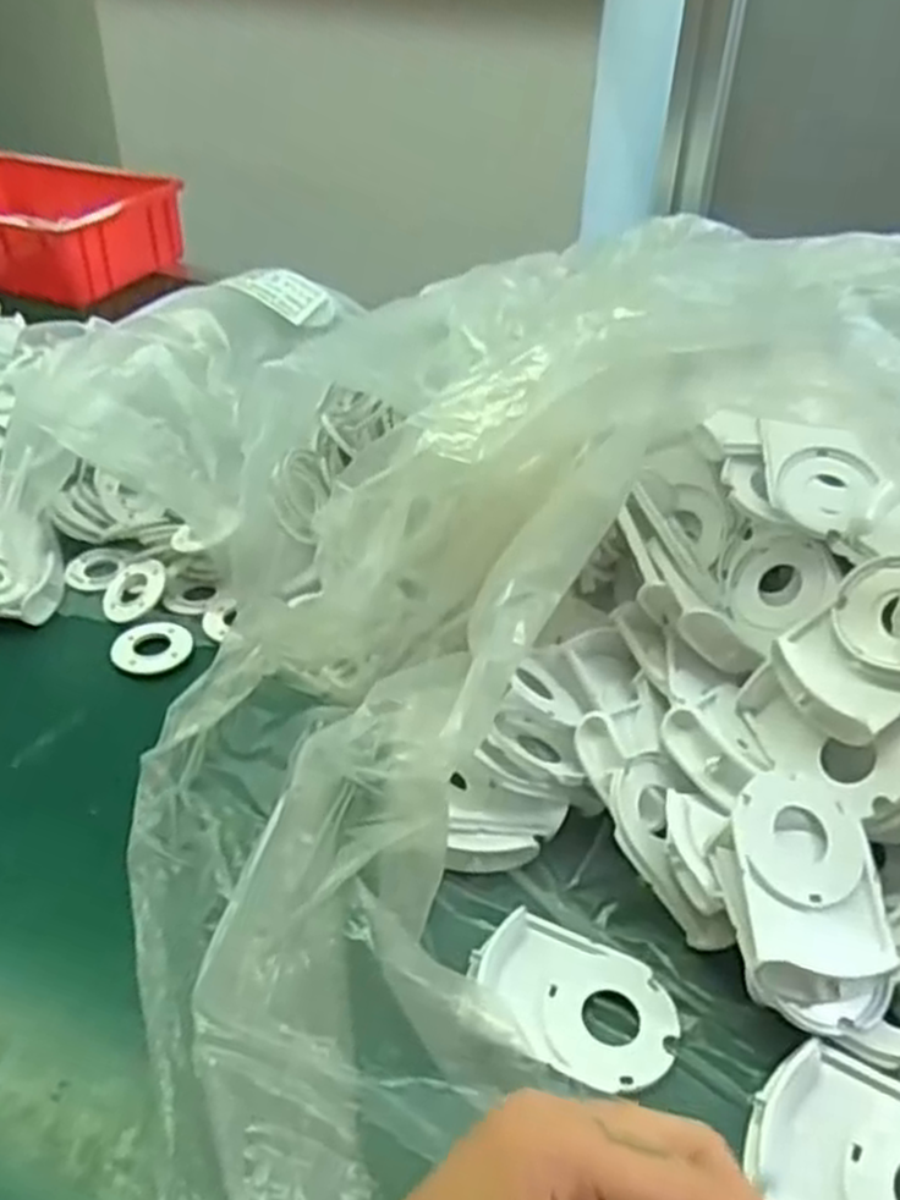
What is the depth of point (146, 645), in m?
0.55
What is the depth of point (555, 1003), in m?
0.37
